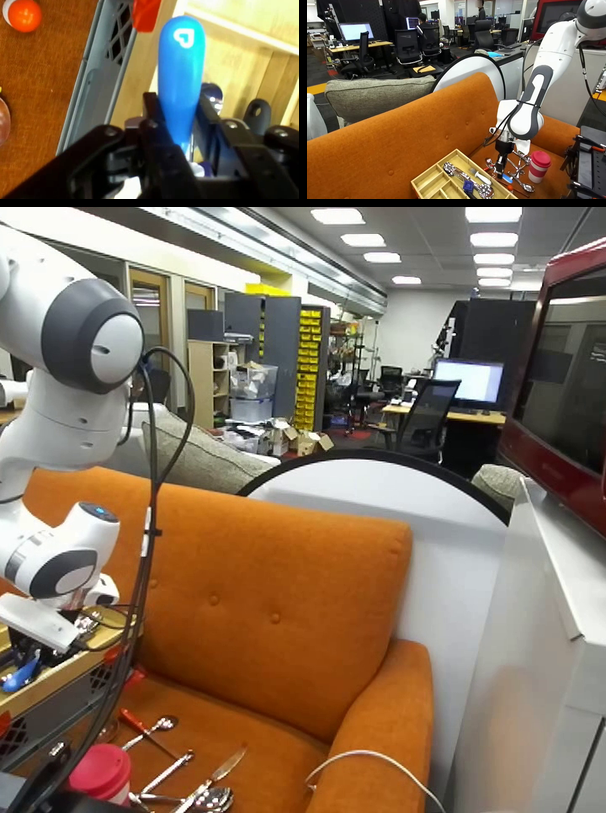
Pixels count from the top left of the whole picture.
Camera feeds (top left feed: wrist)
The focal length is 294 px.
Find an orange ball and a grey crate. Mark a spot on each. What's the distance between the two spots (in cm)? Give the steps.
Orange ball: pixel (25, 14), depth: about 26.7 cm
Grey crate: pixel (107, 60), depth: about 31.3 cm
Gap across the image: about 8.2 cm
Depth gap = 31.3 - 26.7 = 4.6 cm
Total distance = sqrt(gap across the image^2 + depth gap^2) = sqrt(8.2^2 + 4.6^2) = 9.4 cm
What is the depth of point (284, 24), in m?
0.296
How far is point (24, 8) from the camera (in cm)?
26.8
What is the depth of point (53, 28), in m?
0.334
